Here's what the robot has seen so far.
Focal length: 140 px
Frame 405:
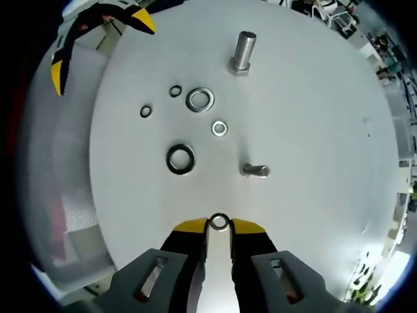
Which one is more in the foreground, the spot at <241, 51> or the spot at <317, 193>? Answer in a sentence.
Between the spot at <241, 51> and the spot at <317, 193>, the one more in the foreground is the spot at <241, 51>.

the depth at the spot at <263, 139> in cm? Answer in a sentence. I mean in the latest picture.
The camera's distance to the spot at <263, 139> comes out to 16.1 cm.

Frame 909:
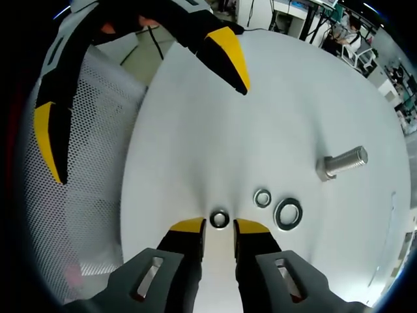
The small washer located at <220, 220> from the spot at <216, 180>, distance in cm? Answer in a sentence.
The distance of the small washer located at <220, 220> from the spot at <216, 180> is about 4.0 cm.

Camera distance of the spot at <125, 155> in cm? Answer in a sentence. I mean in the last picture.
The spot at <125, 155> appears at a camera distance of 15.0 cm.

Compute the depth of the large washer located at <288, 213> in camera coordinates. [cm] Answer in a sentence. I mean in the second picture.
The camera sees the large washer located at <288, 213> at a depth of 12.2 cm.

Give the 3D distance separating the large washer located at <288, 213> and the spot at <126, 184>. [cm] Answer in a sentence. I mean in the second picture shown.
The segment joining the large washer located at <288, 213> and the spot at <126, 184> has a length of 18.4 cm.

